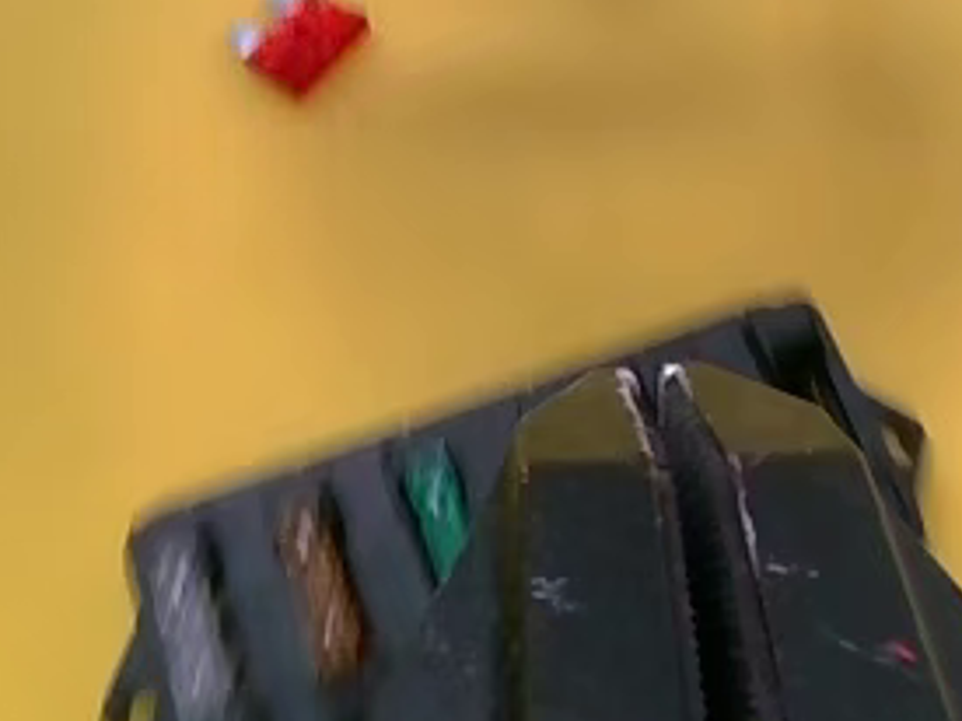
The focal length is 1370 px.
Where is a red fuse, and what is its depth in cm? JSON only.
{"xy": [309, 33], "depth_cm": 22.1}
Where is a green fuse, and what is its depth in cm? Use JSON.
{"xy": [435, 488], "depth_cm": 16.4}
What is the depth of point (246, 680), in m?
0.16
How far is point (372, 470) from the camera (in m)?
0.17
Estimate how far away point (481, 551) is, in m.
0.07
